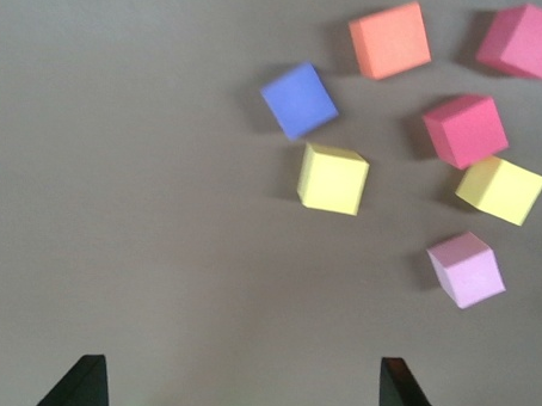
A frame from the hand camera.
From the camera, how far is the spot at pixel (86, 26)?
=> 51.7 cm
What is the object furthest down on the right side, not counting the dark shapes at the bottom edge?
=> It is a light purple, pinkish cube.
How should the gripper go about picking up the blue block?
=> Turn the jaws to line up with two opposite flat sides of the block, then close gently and lift straight up.
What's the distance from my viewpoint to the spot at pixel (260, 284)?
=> 62.3 cm
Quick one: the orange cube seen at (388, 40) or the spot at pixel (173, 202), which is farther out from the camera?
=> the spot at pixel (173, 202)
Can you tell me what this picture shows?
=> It shows seven colourful blocks scattered over the upper right of a plain grey surface, with two dark gripper fingers poking in at the bottom.
